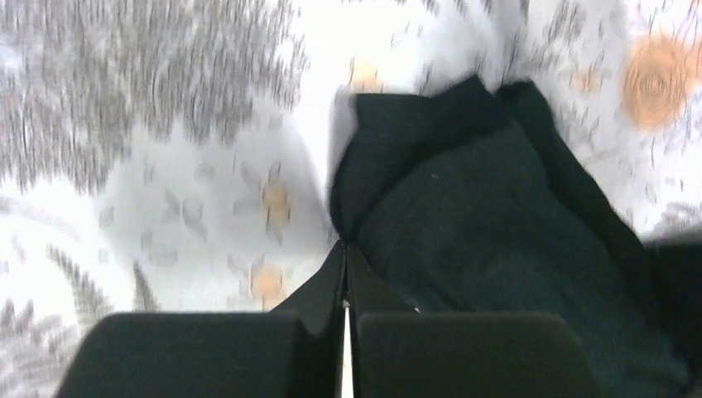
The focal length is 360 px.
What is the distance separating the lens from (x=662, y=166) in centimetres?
18.9

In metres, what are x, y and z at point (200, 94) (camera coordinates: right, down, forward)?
(-0.056, -0.039, 0.130)

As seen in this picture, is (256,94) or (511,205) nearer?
(256,94)

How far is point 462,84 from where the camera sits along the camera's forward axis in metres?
0.150

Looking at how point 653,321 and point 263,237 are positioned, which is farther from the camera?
point 653,321

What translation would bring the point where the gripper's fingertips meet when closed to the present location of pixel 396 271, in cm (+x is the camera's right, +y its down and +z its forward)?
(2.1, 1.1, 0.6)

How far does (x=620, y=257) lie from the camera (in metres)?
0.171

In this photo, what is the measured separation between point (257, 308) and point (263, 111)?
8.0 centimetres

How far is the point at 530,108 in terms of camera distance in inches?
6.24

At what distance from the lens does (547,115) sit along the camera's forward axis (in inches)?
6.37

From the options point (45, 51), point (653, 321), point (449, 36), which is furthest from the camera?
point (653, 321)

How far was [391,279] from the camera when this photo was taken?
15.5cm

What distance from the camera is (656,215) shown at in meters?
0.194

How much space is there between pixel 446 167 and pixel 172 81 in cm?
11.1

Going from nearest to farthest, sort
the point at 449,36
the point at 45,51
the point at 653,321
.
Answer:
the point at 45,51 < the point at 449,36 < the point at 653,321

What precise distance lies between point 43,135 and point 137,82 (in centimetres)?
3.6

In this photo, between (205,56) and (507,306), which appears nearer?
(205,56)

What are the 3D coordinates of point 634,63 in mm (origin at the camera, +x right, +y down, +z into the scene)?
(139, -69, 173)

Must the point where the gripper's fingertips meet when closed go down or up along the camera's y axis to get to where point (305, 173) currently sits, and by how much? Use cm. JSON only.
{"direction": "up", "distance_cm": 3.0}

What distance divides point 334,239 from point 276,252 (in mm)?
25

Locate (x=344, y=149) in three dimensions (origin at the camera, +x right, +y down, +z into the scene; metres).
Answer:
(-0.003, -0.022, 0.146)

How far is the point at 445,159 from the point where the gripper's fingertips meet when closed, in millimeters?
56

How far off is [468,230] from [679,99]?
138 mm

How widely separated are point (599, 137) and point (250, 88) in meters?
0.167

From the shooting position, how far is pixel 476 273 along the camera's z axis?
16.2 centimetres

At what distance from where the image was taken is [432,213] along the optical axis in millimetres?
154

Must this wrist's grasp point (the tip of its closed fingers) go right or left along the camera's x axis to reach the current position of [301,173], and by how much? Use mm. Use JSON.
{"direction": "left", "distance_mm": 18}
